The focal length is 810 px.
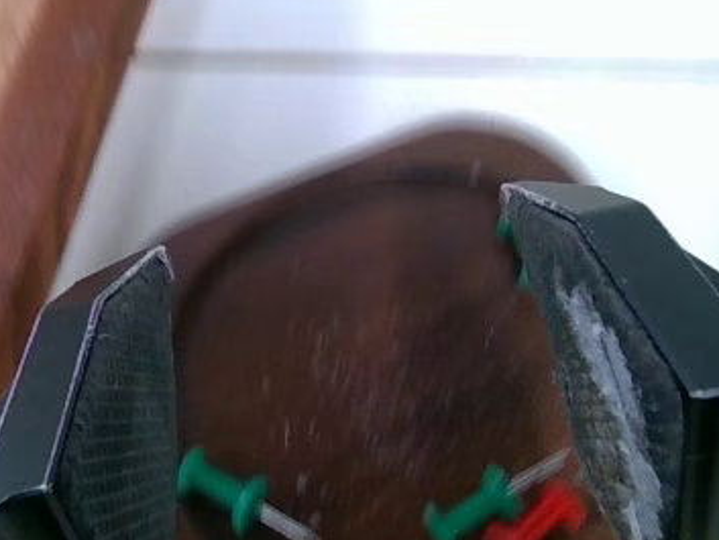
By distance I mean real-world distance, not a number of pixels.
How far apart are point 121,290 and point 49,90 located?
0.301 ft

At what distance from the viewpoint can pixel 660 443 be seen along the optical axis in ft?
0.23

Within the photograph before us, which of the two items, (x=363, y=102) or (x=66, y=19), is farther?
(x=363, y=102)

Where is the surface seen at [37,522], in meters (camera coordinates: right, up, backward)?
(-0.025, -0.020, -0.062)

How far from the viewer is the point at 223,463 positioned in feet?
0.48

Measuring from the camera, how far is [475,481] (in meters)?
0.15

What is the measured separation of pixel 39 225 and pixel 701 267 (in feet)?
0.36

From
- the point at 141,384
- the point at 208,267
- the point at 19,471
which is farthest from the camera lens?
the point at 208,267

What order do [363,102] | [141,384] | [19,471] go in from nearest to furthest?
[19,471]
[141,384]
[363,102]

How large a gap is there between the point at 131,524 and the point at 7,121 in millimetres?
104

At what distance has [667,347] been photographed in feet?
0.22

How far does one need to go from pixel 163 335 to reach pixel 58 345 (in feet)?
0.09

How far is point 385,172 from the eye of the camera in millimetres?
179

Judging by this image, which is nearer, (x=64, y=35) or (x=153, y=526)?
(x=153, y=526)

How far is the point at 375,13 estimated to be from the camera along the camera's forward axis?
0.20m

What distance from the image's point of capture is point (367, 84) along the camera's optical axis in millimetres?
195

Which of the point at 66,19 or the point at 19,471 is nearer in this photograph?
the point at 19,471

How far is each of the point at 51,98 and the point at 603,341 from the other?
0.397 feet

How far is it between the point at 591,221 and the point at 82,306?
0.163 feet

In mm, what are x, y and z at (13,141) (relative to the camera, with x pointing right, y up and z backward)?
(-67, 25, -147)

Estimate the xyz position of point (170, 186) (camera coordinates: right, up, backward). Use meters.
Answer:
(-0.040, 0.018, -0.166)

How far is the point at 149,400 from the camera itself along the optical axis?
0.09 m

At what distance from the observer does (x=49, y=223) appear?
14.3cm
